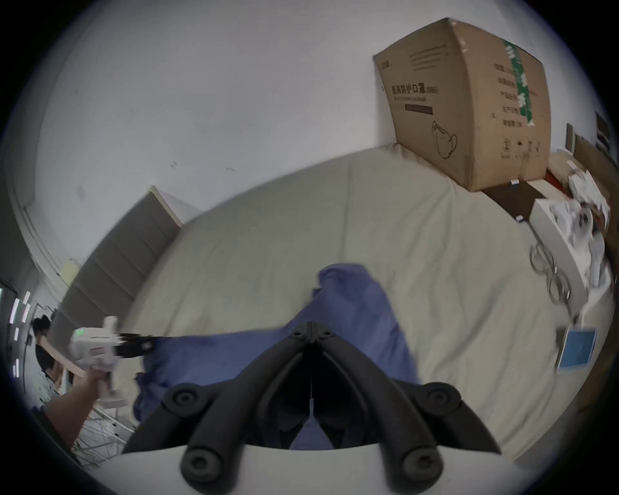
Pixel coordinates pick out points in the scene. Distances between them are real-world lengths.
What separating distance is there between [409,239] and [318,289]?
215 millimetres

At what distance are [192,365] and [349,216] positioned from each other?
53.0 centimetres

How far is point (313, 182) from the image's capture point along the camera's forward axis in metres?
0.729

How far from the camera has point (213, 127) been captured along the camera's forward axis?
0.753 metres

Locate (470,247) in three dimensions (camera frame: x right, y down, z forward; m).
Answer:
(0.323, -0.002, 0.275)

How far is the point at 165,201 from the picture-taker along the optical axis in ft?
3.326

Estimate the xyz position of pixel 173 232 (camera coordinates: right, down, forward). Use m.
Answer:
(-0.945, -0.104, 1.044)

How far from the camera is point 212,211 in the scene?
1013mm

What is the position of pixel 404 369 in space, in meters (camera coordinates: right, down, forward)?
(0.128, 0.166, 0.191)

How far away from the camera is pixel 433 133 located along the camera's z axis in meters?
0.454

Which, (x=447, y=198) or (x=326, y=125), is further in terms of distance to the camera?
(x=326, y=125)

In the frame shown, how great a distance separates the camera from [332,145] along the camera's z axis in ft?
2.797

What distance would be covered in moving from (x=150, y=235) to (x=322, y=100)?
123.6 cm

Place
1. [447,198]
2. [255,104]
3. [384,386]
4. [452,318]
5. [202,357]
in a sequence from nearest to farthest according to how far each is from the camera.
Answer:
[384,386] < [452,318] < [202,357] < [447,198] < [255,104]

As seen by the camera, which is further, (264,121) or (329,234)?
(264,121)

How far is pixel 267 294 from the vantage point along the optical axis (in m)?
0.380

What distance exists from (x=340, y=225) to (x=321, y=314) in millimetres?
251

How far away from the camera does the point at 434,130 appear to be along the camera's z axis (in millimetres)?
438

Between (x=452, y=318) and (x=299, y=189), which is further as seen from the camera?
(x=299, y=189)

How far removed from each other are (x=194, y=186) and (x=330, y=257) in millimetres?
1061

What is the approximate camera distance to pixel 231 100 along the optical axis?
2.182 ft

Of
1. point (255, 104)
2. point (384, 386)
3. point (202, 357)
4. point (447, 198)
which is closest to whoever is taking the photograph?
point (384, 386)

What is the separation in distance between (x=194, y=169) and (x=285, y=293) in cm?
101.4
